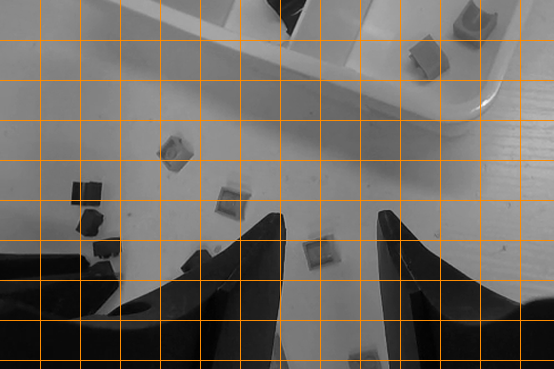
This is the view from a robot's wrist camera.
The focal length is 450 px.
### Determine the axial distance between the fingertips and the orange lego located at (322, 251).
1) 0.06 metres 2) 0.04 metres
2) 0.04 metres

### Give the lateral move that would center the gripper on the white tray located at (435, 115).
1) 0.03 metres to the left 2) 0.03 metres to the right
2) 0.03 metres to the right

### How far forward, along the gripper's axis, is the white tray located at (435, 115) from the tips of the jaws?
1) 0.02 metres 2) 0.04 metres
1) 0.02 metres

